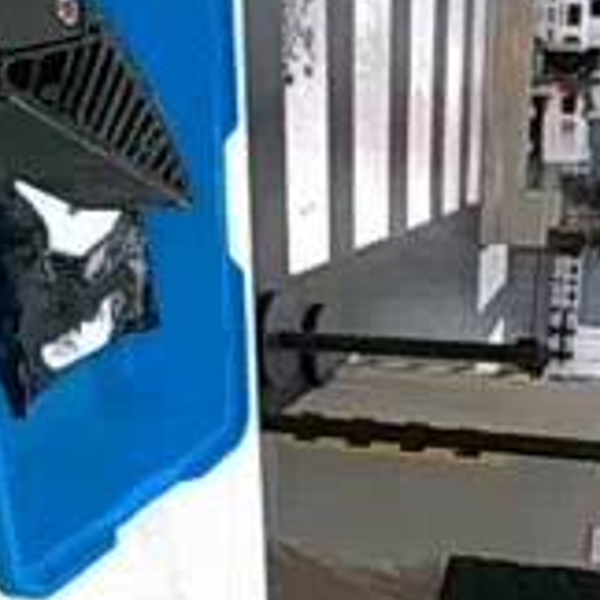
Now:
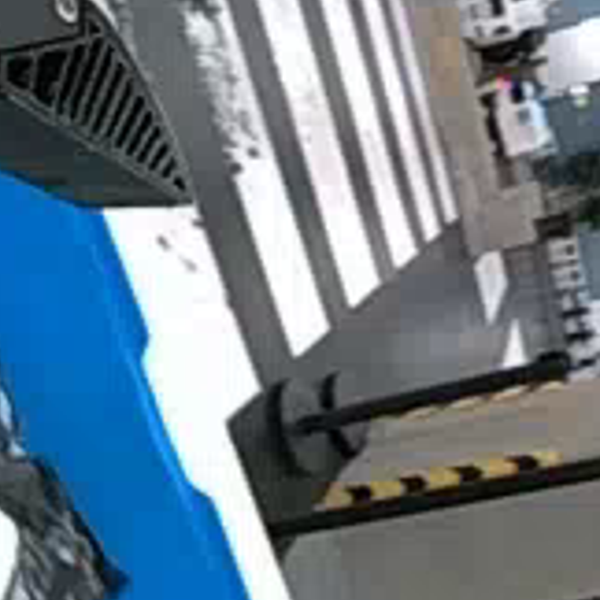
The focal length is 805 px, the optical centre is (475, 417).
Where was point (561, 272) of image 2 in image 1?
[559, 288]
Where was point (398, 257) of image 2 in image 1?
[412, 218]
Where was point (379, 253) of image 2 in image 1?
[396, 208]
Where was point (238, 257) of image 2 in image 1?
[268, 165]
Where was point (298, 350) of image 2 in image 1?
[295, 269]
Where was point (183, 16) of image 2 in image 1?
out of view
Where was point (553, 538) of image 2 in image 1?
[482, 513]
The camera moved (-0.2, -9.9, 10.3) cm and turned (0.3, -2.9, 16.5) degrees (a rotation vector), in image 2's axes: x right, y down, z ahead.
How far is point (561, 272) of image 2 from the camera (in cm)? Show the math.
In image 1: (559, 288)
Lens distortion: small
Corrected for the turn = (559, 288) rotated by (-0.3, 2.9, -16.5) degrees = (560, 267)
Shift in y = 267 − 272 = -5 px, too small to triangulate
Depth by eye ≈ 814.3 cm
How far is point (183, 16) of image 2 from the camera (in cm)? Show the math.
In image 1: out of view, so can't triangulate
Depth by eye ≈ 243.4 cm
